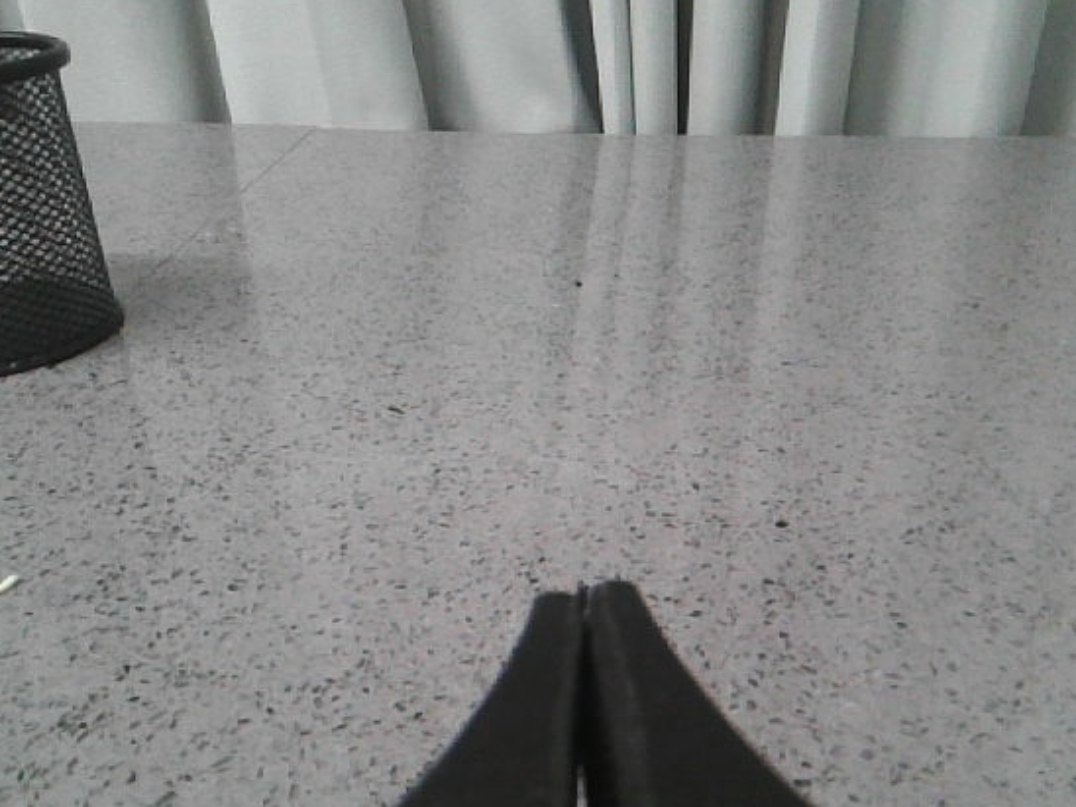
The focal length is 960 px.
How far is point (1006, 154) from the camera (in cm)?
57.7
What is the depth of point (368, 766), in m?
0.184
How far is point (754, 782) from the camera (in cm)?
7.3
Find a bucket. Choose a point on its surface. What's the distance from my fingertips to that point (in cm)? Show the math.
Where the fingertips would meet: at (596, 658), depth ≈ 11.7 cm
Bucket: at (24, 203), depth ≈ 30.6 cm
Ahead = object depth - fingertip depth = 30.6 - 11.7 = 18.9 cm
Right of the fingertips ≈ -17.9 cm
Down from the fingertips ≈ -9.3 cm
Straight-line distance = √(ahead² + right² + down²) = √(18.9² + (-17.9)² + (-9.3)²) = 27.6 cm
